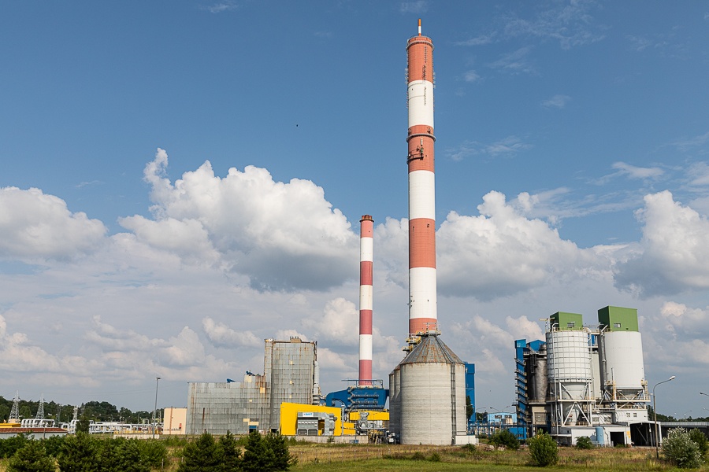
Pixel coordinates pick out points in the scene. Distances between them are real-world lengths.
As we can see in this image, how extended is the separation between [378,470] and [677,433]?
82.8 feet

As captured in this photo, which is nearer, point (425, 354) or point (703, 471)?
point (703, 471)

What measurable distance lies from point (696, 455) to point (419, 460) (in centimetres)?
2247

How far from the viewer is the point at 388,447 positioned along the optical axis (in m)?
68.1

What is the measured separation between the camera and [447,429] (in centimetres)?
7562

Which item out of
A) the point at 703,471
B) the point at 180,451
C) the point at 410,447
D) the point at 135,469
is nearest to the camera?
the point at 135,469

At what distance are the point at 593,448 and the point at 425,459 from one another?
32.0 metres

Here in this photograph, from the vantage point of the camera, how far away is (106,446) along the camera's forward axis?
36.1m

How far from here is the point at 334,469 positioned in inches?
1799

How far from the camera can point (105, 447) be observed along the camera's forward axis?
118ft

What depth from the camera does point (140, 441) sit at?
4366 cm

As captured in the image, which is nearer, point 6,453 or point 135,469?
point 135,469

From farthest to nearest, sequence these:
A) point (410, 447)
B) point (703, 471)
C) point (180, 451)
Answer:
point (410, 447)
point (180, 451)
point (703, 471)

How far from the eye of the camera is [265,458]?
132ft

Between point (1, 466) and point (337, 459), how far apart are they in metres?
27.1

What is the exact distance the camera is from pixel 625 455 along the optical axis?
60906 mm

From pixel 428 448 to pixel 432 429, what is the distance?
8520mm

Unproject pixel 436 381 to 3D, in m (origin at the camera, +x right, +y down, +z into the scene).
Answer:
(10.25, 18.10, 76.62)

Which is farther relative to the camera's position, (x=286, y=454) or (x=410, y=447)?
(x=410, y=447)

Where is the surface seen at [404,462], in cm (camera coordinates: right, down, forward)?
(439, 1986, 5394)

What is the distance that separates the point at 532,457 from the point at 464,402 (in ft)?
86.5

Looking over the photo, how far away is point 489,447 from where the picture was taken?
238ft

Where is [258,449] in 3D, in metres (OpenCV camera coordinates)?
(-6.25, 13.96, 40.16)
